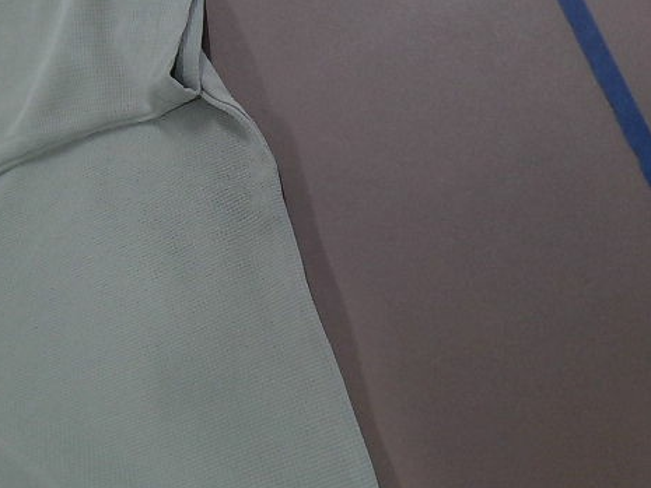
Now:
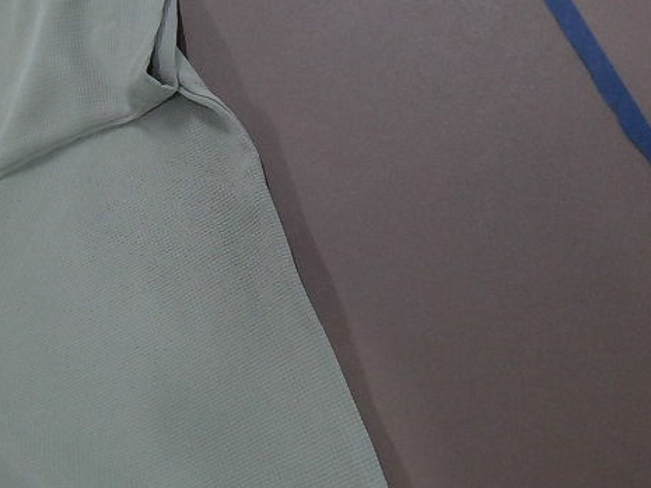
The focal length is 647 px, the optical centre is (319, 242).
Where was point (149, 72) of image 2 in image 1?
[172, 74]
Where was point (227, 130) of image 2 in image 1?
[247, 139]
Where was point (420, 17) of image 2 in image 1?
[449, 41]
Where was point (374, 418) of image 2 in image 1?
[375, 438]
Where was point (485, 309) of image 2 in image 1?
[492, 340]
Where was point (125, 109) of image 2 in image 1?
[145, 108]
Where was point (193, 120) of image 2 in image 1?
[213, 125]
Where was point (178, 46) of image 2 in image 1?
[202, 49]
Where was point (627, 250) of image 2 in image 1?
[637, 294]
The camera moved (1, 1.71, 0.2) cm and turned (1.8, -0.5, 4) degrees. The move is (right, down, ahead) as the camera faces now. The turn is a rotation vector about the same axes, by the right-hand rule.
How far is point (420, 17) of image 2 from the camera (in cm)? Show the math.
Same point in image 1: (449, 41)
Lens distortion: small
Corrected for the turn = (449, 41) rotated by (-1.8, 0.5, -4) degrees = (440, 54)
Disparity in y = 54 - 17 = 37 px
Pixels from centre = 54 - 242 = -188 px
Depth = (focal length × move down - pixels from centre × move ahead) / disparity = (647 × 1.71 - (-188) × 0.2) / 37 = (1106.37 - (-37.6)) / 37 = 1143.97 / 37 = 30.9 cm
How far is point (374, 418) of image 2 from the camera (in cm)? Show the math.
Same point in image 1: (375, 438)
Lens distortion: small
Corrected for the turn = (375, 438) rotated by (-1.8, 0.5, -4) degrees = (396, 456)
Disparity in y = 456 - 418 = 38 px
Pixels from centre = 456 - 242 = 214 px
Depth = (focal length × move down - pixels from centre × move ahead) / disparity = (647 × 1.71 - 214 × 0.2) / 38 = (1106.37 - 42.8) / 38 = 1063.57 / 38 = 28.0 cm
